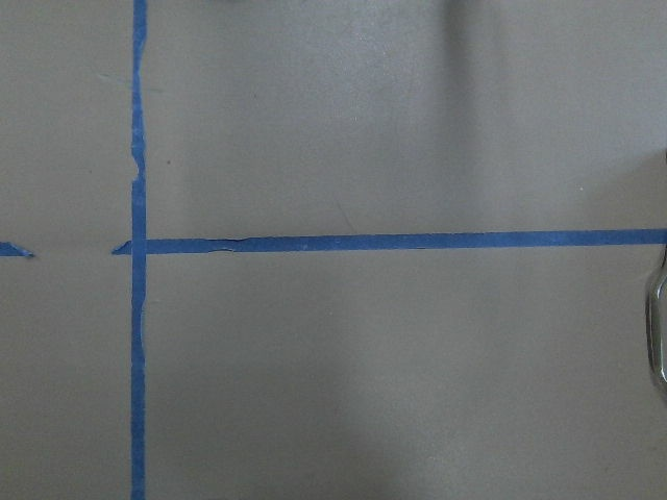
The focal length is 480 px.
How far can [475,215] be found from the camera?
321 millimetres

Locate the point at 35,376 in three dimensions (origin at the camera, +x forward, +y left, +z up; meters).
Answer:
(0.329, 0.205, -0.088)

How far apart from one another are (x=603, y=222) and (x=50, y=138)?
380 millimetres

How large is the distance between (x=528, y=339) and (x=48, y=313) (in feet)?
1.07

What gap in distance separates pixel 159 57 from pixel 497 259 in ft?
0.88

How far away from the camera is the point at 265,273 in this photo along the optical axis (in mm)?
325

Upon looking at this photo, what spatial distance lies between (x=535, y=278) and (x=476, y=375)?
0.07 meters

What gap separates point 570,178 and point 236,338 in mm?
247

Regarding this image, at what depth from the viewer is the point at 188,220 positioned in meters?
0.33

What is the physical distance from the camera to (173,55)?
0.33 m

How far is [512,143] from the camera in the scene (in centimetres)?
32.1

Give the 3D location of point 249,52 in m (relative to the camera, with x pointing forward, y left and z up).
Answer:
(0.330, 0.058, 0.134)

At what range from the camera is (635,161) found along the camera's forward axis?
31.8 centimetres

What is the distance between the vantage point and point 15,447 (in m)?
0.33

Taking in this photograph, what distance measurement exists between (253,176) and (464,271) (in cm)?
15.5

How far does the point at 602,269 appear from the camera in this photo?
12.47 inches

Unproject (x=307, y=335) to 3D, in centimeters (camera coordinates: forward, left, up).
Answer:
(32.3, 1.8, -5.9)

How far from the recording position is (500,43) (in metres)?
0.32
